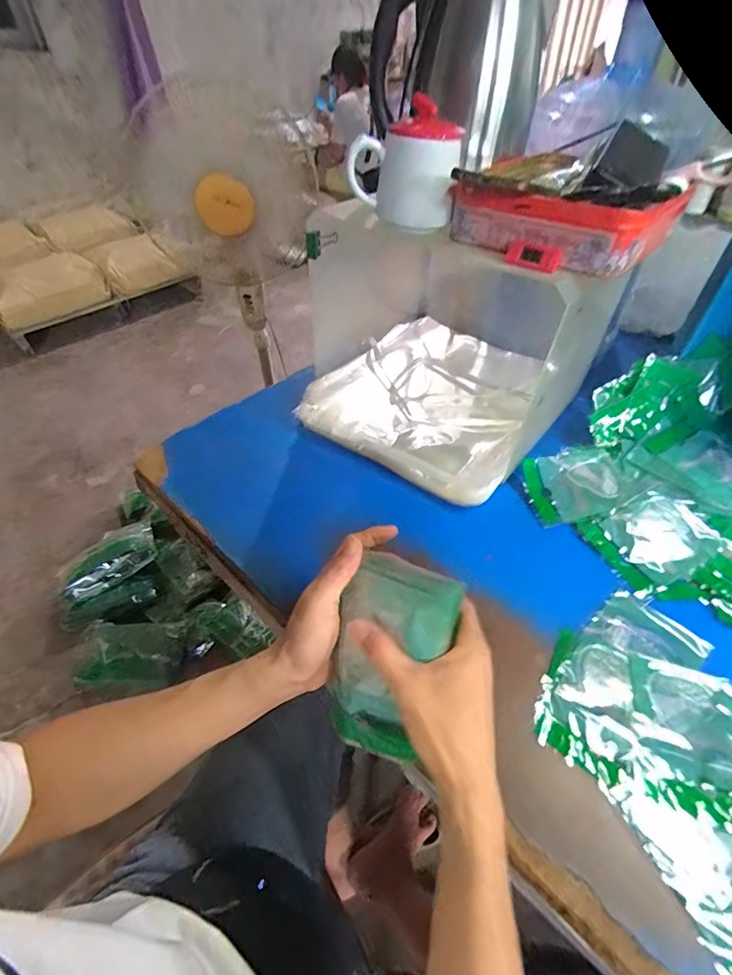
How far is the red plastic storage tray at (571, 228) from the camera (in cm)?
46.0
